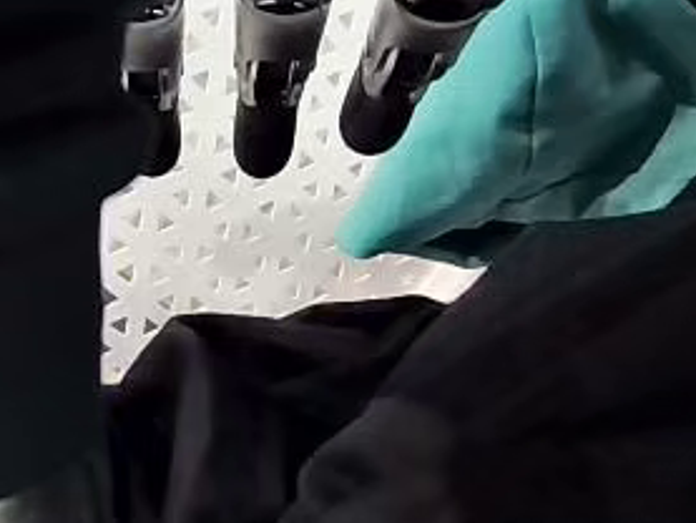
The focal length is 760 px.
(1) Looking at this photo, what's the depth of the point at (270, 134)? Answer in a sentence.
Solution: The camera sees the point at (270, 134) at a depth of 156 mm.
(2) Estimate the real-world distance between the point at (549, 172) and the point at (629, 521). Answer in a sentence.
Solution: Measured in 3D, the distance from the point at (549, 172) to the point at (629, 521) is 104 mm.
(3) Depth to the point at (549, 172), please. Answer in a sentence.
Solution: The image puts the point at (549, 172) at a depth of 204 mm.
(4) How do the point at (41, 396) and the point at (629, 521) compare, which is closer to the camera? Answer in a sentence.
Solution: For the point at (41, 396) versus the point at (629, 521), closer to the camera is the point at (41, 396).
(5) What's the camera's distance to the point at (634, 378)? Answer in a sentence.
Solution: The point at (634, 378) is at a depth of 139 mm.
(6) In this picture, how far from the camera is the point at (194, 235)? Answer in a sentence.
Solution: The estimated depth of the point at (194, 235) from the camera is 216 mm.
